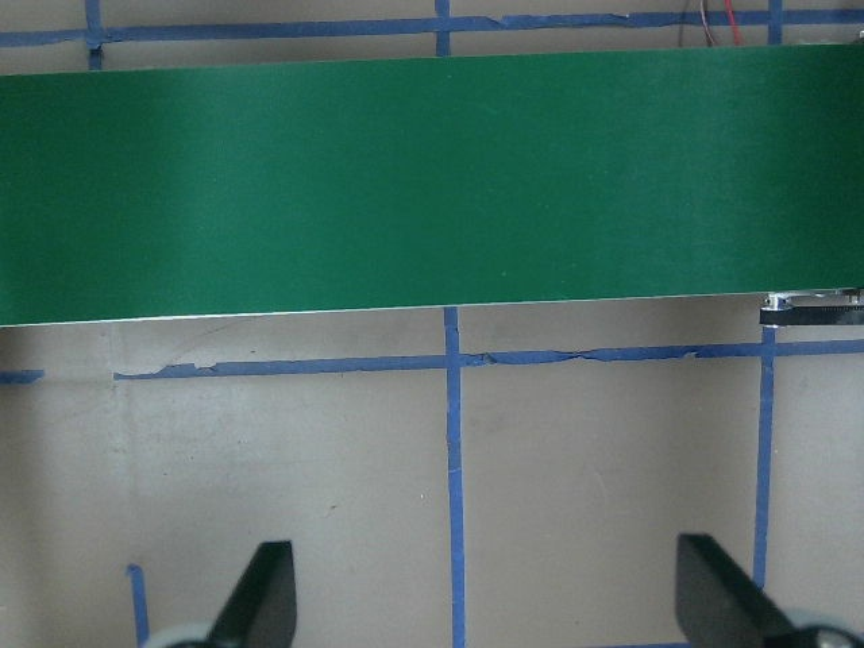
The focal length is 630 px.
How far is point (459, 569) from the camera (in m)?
0.489
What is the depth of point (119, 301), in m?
0.388
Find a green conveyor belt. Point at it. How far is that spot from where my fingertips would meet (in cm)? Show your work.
Where the fingertips would meet: pixel (480, 550), depth ~ 16.0 cm
Green conveyor belt: pixel (694, 172), depth ~ 38.8 cm
Forward = object depth - fingertip depth = 38.8 - 16.0 = 22.8 cm
Right of the fingertips ~ 14.9 cm
Down from the fingertips ~ -15.2 cm
Total distance = sqrt(forward**2 + right**2 + down**2) = sqrt(22.8**2 + 14.9**2 + (-15.2)**2) = 31.2 cm
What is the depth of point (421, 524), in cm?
48.4
